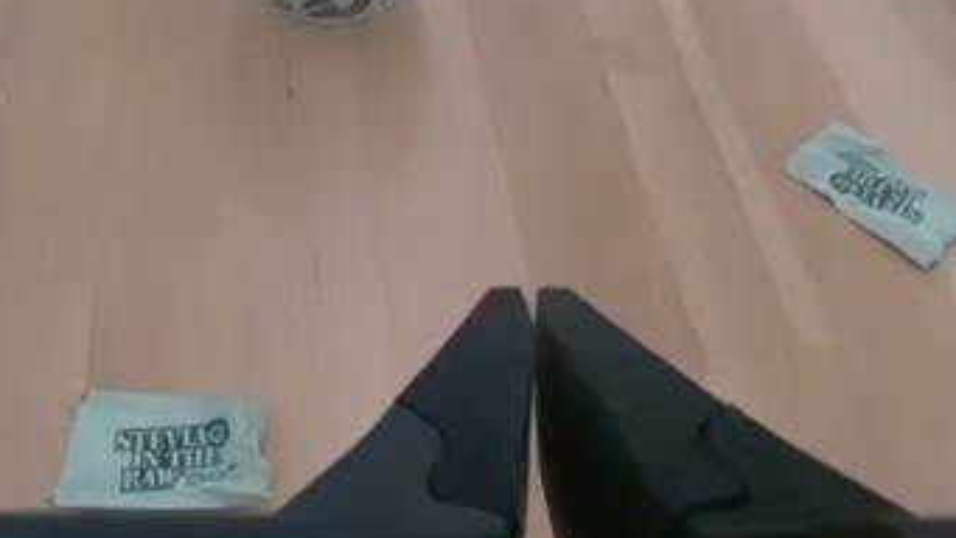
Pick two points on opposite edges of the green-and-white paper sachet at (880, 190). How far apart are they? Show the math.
Physical size ≈ 6.1 cm
Edges: (808, 140), (955, 242)
Apparent size = sqrt((955 - 808)^2 + (242 - 140)^2) = 179 px
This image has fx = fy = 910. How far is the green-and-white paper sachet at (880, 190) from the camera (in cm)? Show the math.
Depth = focal length * physical size / apparent size = 910 * 6.1 / 179 = 31.0 cm
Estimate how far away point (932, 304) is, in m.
0.300
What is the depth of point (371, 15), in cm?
37.1
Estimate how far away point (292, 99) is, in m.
0.342
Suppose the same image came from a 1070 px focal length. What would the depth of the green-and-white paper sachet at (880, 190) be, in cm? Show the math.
Depth = focal length * physical size / apparent size = 1070 * 6.1 / 179 = 36.5 cm
